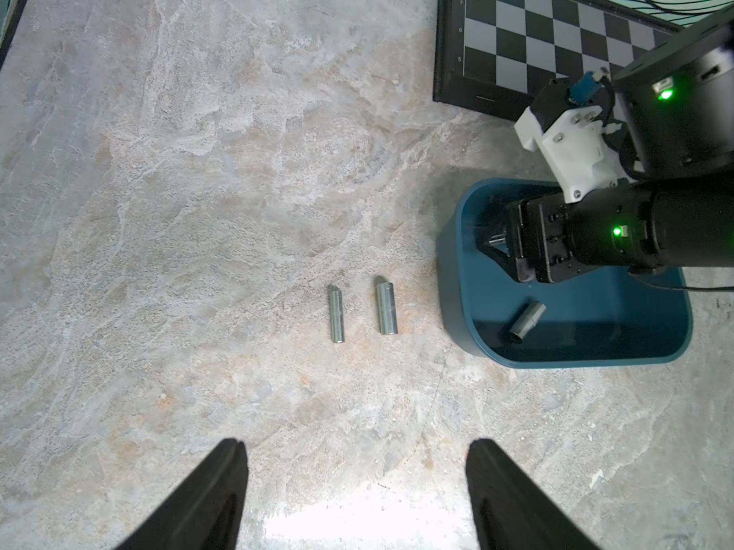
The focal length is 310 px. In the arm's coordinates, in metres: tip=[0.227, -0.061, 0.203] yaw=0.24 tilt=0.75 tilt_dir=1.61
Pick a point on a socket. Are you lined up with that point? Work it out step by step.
Socket: at (527, 321)
Spot straight below the gripper: (319, 397)
Error right in the picture ≈ 0.212 m
Error up in the picture ≈ 0.067 m
Picture right, in the arm's axes = (cos(yaw), sin(yaw)) = (cos(0.24), sin(0.24)) = (0.971, 0.238)
Picture up, in the arm's axes = (-sin(yaw), cos(yaw)) = (-0.238, 0.971)
Move = error right · picture right + error up · picture up = 0.212 · (0.971, 0.238) + 0.067 · (-0.238, 0.971) = (0.190, 0.116) m
Goal = tip + move = (0.227, -0.061) + (0.190, 0.116) = (0.417, 0.055) m
Distance to move = √(0.190² + 0.116²) = 0.223 m
Lined up (within 0.02 m)? 0.223 ≥ 0.02, so no
